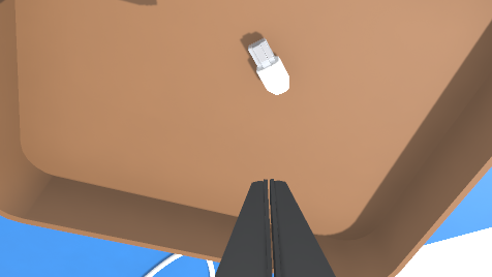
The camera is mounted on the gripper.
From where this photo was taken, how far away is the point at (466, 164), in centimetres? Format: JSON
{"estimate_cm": 21}
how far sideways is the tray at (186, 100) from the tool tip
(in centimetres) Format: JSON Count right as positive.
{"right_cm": -5}
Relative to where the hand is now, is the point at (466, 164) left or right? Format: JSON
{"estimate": "right"}
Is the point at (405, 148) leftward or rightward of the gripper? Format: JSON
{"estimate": "right"}
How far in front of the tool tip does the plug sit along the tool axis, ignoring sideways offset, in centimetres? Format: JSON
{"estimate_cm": 11}
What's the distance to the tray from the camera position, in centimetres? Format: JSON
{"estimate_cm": 22}
